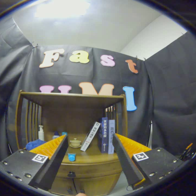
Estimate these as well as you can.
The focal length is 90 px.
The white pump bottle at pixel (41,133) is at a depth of 49 centimetres.
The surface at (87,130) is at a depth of 67 centimetres.
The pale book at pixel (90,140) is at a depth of 49 centimetres.
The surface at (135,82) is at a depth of 104 centimetres.
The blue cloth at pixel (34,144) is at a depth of 34 centimetres.
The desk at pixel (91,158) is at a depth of 38 centimetres.
